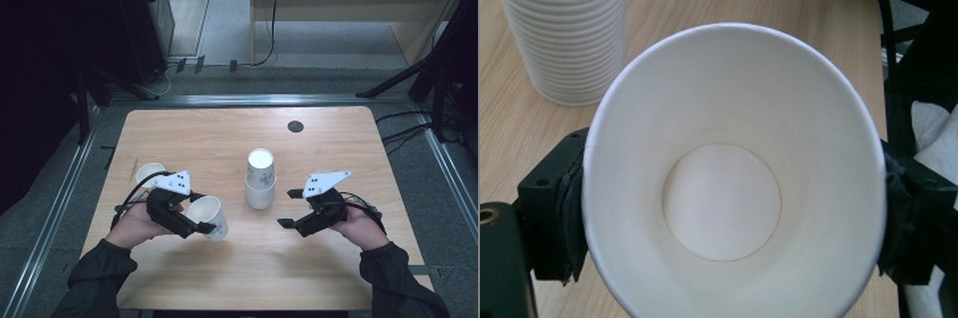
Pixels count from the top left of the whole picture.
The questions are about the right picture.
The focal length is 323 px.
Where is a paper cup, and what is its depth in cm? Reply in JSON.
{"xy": [733, 179], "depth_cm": 12.1}
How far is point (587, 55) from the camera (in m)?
0.200
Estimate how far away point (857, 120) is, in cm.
7.9
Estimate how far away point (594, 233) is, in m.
0.074
